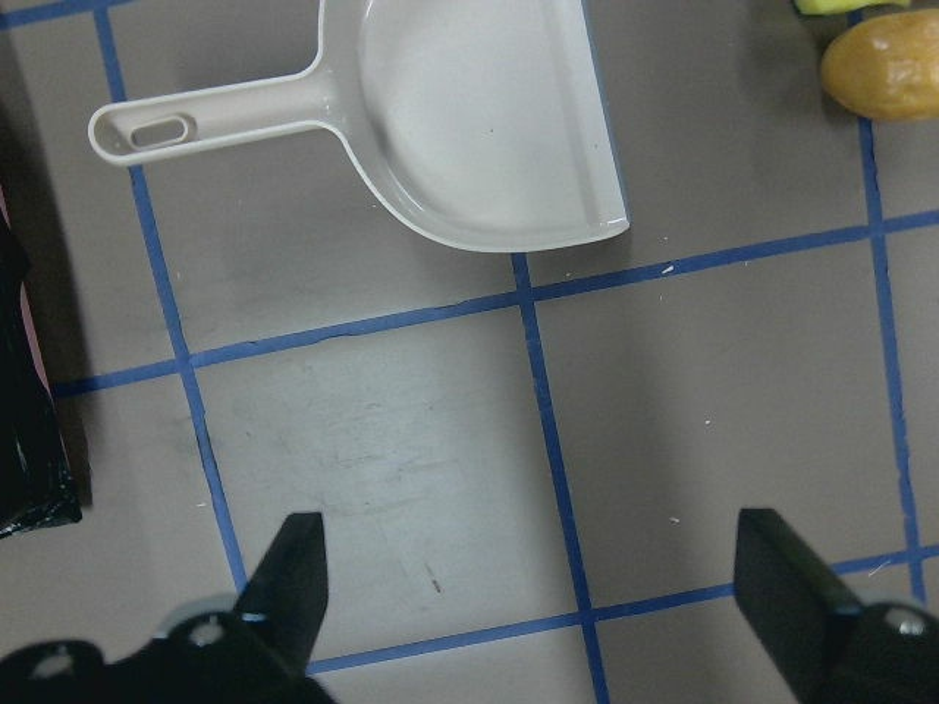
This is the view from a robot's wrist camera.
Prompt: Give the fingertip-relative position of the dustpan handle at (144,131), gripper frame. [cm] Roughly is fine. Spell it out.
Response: Left: twenty-one centimetres, up: eleven centimetres, forward: twenty-five centimetres

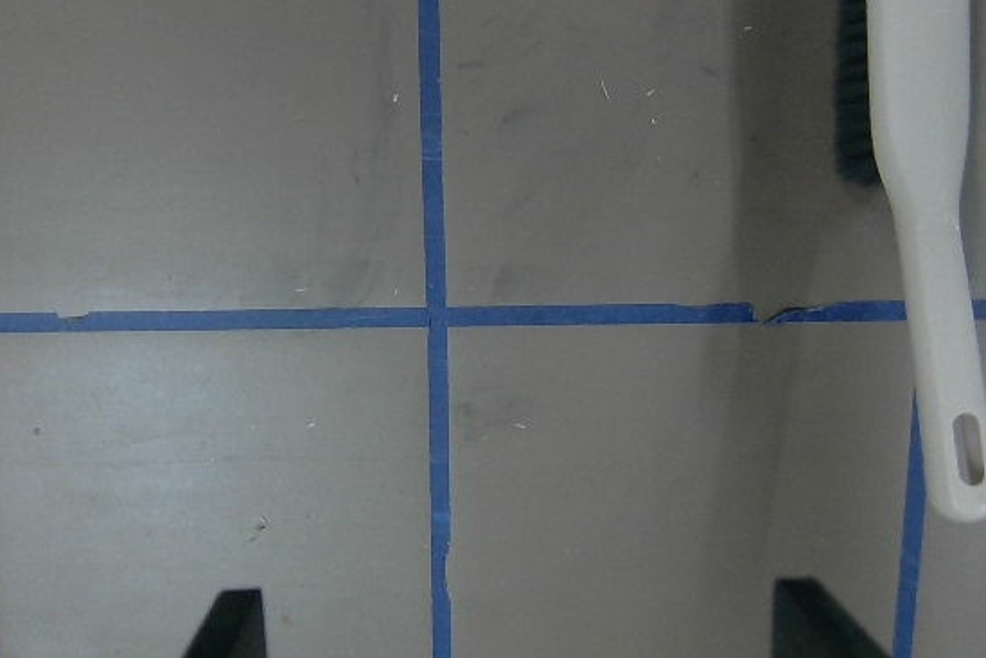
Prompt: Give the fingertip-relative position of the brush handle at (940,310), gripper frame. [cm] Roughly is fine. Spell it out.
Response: Right: eighteen centimetres, up: four centimetres, forward: eighteen centimetres

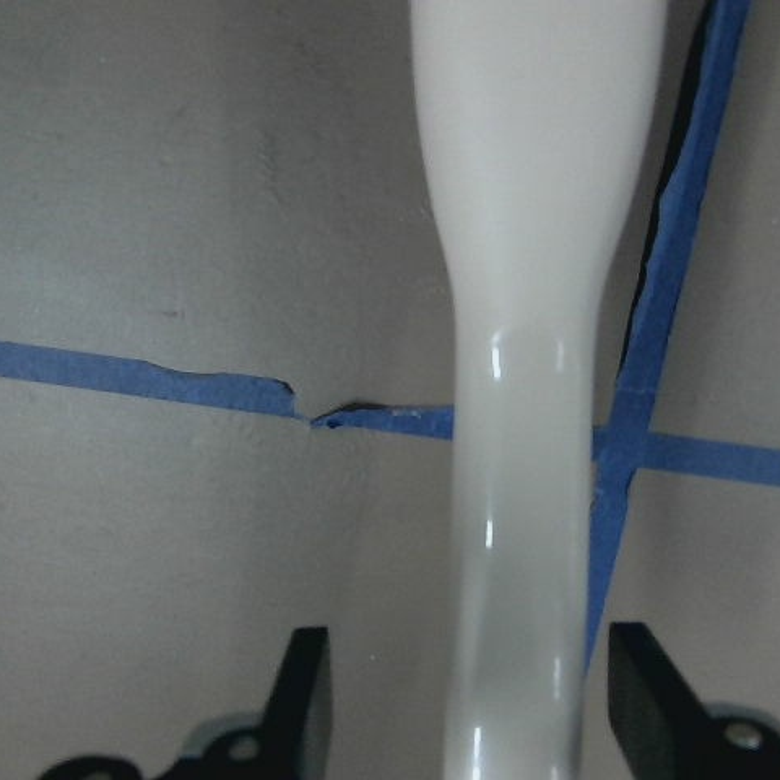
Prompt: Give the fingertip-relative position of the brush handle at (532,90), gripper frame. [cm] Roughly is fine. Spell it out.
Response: Right: one centimetre, up: eleven centimetres, back: four centimetres

